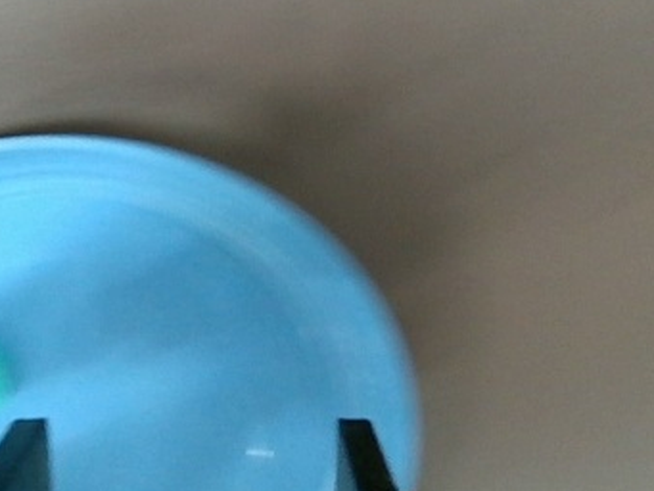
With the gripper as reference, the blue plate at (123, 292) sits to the left.
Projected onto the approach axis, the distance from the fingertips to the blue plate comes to 5.0 centimeters.
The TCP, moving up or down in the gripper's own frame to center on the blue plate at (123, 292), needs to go 2.3 centimeters up.
